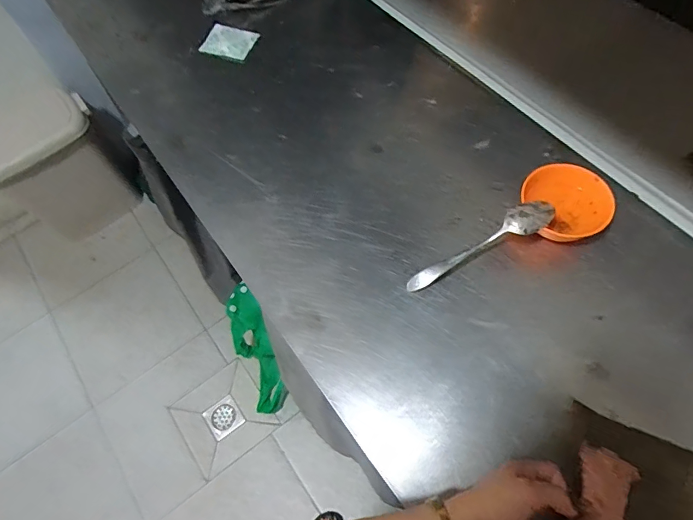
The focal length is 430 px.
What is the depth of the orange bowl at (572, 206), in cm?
54.5
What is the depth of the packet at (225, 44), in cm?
76.1
